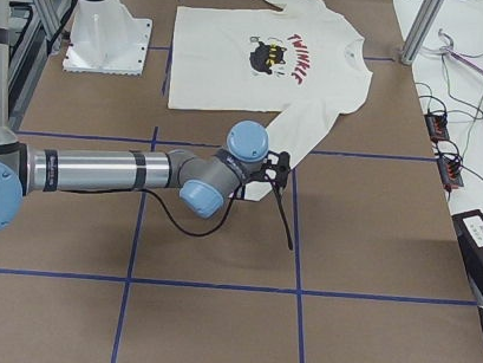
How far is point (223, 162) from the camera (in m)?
0.80
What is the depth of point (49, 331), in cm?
95.7
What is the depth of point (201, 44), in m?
1.50
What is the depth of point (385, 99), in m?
1.36
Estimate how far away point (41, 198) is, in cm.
115.2
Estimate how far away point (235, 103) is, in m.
1.34
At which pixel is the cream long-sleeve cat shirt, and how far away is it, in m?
(301, 60), 1.451 m
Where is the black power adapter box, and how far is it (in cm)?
(475, 231), 113.7 cm
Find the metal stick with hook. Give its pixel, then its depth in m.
(449, 50), 1.630 m
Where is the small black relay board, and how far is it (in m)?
(437, 124), 1.384 m
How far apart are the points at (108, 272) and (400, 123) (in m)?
0.93
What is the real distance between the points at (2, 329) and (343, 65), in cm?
122.0
